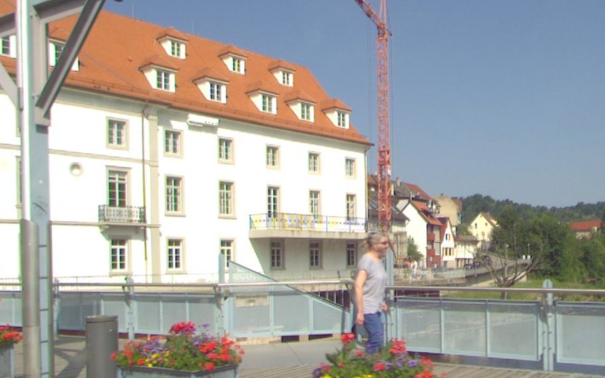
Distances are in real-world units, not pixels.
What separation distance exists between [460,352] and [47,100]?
18.0 feet

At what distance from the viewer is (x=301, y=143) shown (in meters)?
47.8

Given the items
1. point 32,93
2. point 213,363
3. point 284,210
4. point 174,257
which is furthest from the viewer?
point 284,210

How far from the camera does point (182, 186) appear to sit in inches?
1629

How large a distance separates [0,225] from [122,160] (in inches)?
281

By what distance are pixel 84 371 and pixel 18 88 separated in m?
3.44

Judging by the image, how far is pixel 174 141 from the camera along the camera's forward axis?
4139 cm

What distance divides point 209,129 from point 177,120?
214 cm

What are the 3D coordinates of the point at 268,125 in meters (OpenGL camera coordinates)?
(-2.11, 4.02, -45.37)

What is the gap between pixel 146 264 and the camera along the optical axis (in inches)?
1524

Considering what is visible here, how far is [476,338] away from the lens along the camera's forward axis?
811 cm

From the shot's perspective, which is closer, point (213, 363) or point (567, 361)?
point (213, 363)

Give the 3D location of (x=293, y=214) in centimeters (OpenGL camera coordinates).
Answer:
(-50, -174, -4592)

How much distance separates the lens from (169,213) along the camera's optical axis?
133 ft

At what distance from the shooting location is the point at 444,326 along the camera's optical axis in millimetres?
8383

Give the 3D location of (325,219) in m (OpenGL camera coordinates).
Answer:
(1.86, -2.17, -48.73)

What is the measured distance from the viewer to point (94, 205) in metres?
37.3

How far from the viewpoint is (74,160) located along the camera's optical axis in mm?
36750

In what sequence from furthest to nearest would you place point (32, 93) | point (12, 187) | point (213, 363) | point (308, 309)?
point (12, 187), point (308, 309), point (32, 93), point (213, 363)

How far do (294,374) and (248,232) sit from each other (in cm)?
3630

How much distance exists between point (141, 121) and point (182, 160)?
10.9 feet

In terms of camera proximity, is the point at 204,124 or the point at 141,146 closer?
the point at 141,146

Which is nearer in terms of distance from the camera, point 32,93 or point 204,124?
point 32,93
